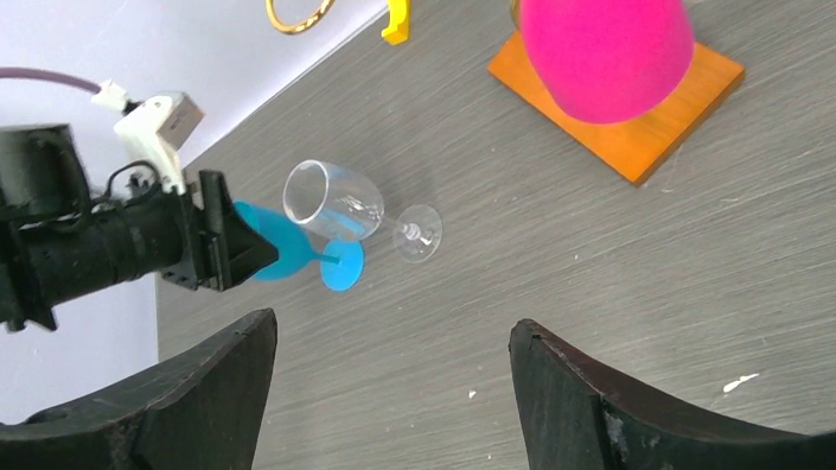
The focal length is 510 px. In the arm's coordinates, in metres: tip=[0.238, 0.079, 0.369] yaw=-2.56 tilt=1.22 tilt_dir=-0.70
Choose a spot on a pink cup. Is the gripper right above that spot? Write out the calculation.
Pink cup: pixel (608, 35)
Spot straight below the gripper: (658, 371)
Gap right in the picture ≈ 0.044 m (measured in the arm's xy plane; from this camera angle, the point appears left of the landing spot)
Gap up in the picture ≈ 0.148 m
Picture right, in the arm's axes = (cos(yaw), sin(yaw)) = (cos(-2.56), sin(-2.56)) = (-0.836, -0.549)
Picture up, in the arm's axes = (-sin(yaw), cos(yaw)) = (0.549, -0.836)
Move = gap right × picture right + gap up × picture up = 0.044 × (-0.836, -0.549) + 0.148 × (0.549, -0.836) = (0.044, -0.148) m
Goal = tip + move = (0.238, 0.079) + (0.044, -0.148) = (0.282, -0.069) m
Distance to move = √(0.044² + (-0.148)²) = 0.154 m
Lined up (within 0.02 m)? 0.154 ≥ 0.02, so no
